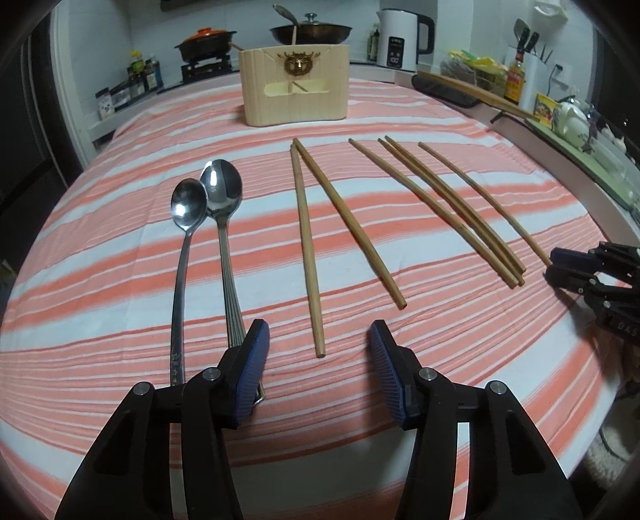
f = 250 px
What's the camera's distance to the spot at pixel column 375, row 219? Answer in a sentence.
Seen from the camera, the spot at pixel column 375, row 219 lies at a depth of 7.0 in.

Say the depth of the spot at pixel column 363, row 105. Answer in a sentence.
Relative to the camera, the spot at pixel column 363, row 105 sits at a depth of 15.4 in.

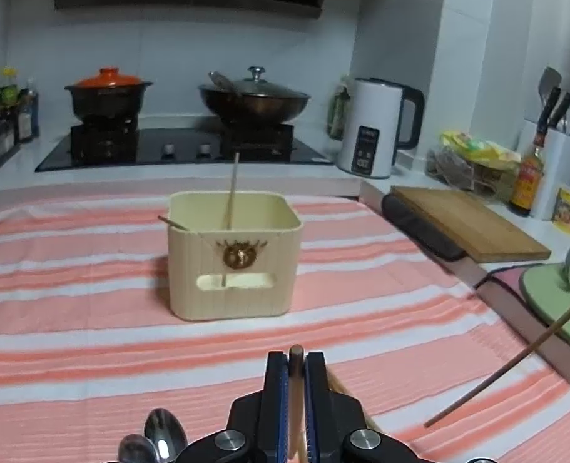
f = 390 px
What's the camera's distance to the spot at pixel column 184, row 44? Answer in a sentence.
Seen from the camera, the spot at pixel column 184, row 44 lies at a depth of 46.3 in.

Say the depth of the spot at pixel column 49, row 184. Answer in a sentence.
Relative to the camera, the spot at pixel column 49, row 184 sits at a depth of 27.1 in.

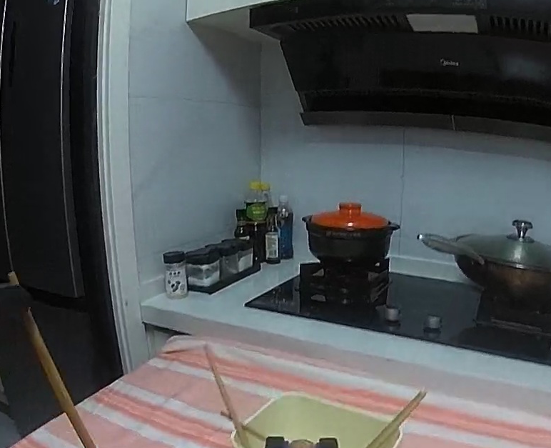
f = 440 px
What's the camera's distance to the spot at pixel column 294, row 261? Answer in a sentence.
Seen from the camera, the spot at pixel column 294, row 261 lies at a depth of 53.7 in.

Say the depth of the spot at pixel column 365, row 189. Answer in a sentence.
Relative to the camera, the spot at pixel column 365, row 189 sits at a depth of 52.1 in.

